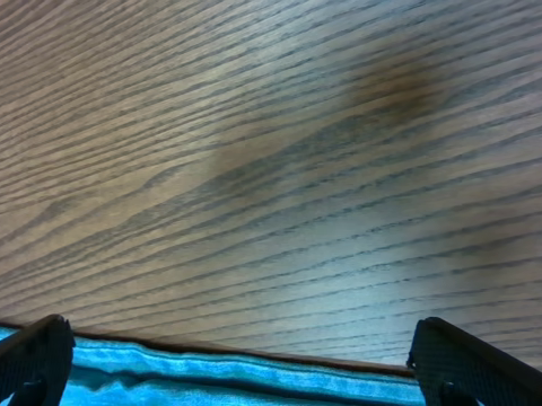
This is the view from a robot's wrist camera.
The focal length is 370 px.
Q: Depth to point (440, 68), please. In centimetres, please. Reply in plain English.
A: The estimated depth of point (440, 68) from the camera is 13.4 cm.
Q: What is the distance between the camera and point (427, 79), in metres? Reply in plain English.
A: The range from the camera to point (427, 79) is 0.136 m.
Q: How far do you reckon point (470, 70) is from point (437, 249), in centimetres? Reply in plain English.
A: Point (470, 70) and point (437, 249) are 7.1 cm apart.
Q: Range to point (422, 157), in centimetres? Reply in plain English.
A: Seen from the camera, point (422, 157) lies at a depth of 14.6 cm.
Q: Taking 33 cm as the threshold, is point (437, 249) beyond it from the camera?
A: no
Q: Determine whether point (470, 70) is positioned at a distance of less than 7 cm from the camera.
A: no
